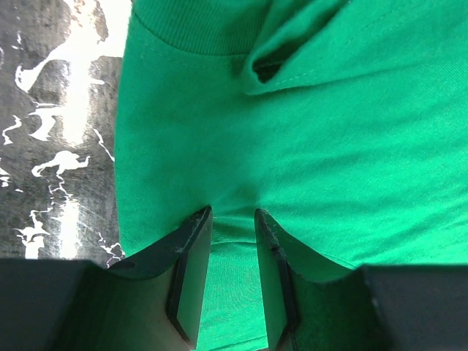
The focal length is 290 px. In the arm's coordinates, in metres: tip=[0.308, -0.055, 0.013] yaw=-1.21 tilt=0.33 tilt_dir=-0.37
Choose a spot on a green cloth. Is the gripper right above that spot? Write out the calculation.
Green cloth: pixel (317, 112)
Where the gripper would land: (230, 211)
Error right in the picture: about 0.039 m
Error up in the picture: about 0.053 m
Picture right, in the arm's axes = (cos(yaw), sin(yaw)) = (cos(-1.21), sin(-1.21)) = (0.353, -0.936)
Picture up, in the arm's axes = (-sin(yaw), cos(yaw)) = (0.936, 0.353)
Move = error right * picture right + error up * picture up = 0.039 * (0.353, -0.936) + 0.053 * (0.936, 0.353) = (0.063, -0.018) m
Goal = tip + move = (0.308, -0.055) + (0.063, -0.018) = (0.371, -0.073) m
Length of the move = sqrt(0.063^2 + (-0.018)^2) = 0.066 m
Lined up (within 0.02 m)? 0.066 >= 0.02, so no
